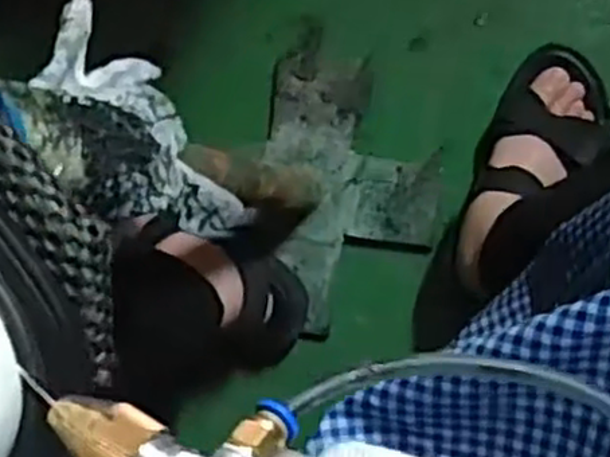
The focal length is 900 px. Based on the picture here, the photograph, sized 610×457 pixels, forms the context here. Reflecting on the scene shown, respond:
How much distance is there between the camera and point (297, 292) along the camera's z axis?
88.0 cm

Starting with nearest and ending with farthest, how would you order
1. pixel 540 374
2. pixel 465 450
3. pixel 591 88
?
pixel 540 374 → pixel 465 450 → pixel 591 88

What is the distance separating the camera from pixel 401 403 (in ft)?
1.478

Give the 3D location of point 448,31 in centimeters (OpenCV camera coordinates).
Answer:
(14.4, -19.8, 89.4)

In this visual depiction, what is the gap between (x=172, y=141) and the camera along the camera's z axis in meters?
0.475

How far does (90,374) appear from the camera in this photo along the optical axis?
24.7 cm

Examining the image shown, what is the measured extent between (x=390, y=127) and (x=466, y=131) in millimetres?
76

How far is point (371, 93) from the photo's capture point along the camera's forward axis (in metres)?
0.894

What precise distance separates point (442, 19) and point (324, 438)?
21.65 inches

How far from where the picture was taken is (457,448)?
18.23 inches

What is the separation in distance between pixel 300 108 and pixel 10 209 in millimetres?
655

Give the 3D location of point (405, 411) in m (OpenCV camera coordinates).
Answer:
(0.051, 0.093, 0.453)

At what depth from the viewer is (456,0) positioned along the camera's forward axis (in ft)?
2.921

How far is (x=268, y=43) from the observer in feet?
3.108

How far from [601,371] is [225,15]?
664mm

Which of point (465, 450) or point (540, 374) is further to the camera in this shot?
point (465, 450)

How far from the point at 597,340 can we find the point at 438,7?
569 mm

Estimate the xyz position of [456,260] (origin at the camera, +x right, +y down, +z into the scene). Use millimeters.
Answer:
(133, 28, 778)

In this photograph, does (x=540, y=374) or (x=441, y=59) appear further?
(x=441, y=59)

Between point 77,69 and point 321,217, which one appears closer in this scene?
point 77,69

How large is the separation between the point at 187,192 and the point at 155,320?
1.094 feet

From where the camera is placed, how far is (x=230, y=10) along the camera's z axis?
96.2 cm

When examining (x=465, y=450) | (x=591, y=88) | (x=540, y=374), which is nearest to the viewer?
(x=540, y=374)
